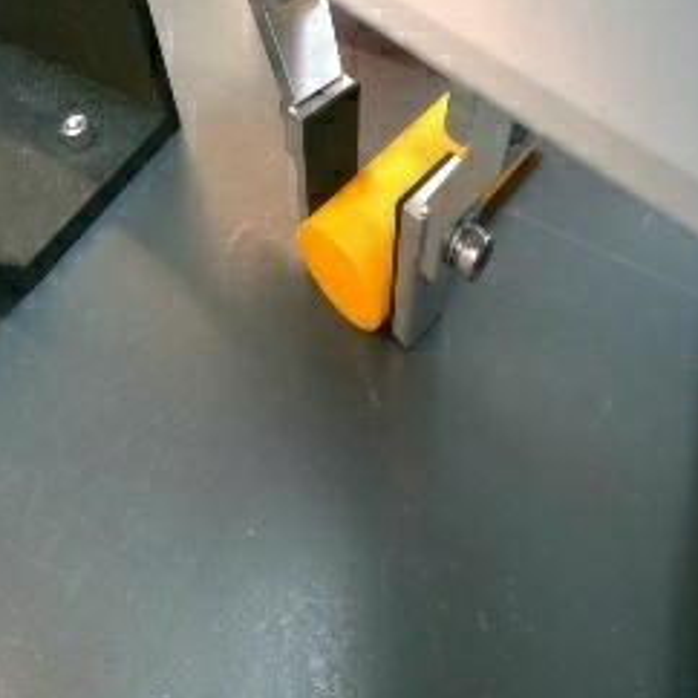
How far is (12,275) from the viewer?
146 mm

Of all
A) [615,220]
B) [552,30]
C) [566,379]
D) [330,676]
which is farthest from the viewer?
[615,220]

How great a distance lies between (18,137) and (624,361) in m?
0.229

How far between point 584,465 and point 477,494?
1.19 inches

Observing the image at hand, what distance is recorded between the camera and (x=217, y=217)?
16.6cm

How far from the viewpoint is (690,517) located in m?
0.114

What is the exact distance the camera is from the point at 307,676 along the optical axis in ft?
0.329

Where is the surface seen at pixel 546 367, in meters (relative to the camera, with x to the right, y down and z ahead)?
(0.059, 0.004, 0.135)

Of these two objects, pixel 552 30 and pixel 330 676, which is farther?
pixel 330 676

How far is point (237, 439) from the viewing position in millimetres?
126

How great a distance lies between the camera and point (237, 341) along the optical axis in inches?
5.57

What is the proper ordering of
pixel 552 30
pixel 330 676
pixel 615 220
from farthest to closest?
1. pixel 615 220
2. pixel 330 676
3. pixel 552 30

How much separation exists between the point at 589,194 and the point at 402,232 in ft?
0.300

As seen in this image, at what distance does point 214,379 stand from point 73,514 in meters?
0.045

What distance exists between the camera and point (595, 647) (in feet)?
0.333

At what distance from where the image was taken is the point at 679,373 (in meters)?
0.133

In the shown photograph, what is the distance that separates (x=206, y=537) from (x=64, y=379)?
6.2cm

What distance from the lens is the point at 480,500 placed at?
0.117m

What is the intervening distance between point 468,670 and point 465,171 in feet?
0.291

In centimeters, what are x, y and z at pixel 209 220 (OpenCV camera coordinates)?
(-5.1, -3.5, 16.5)

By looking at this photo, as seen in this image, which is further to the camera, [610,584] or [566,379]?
[566,379]

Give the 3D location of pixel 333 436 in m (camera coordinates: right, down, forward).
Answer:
(-0.004, 0.019, 0.126)

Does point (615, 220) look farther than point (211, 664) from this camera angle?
Yes
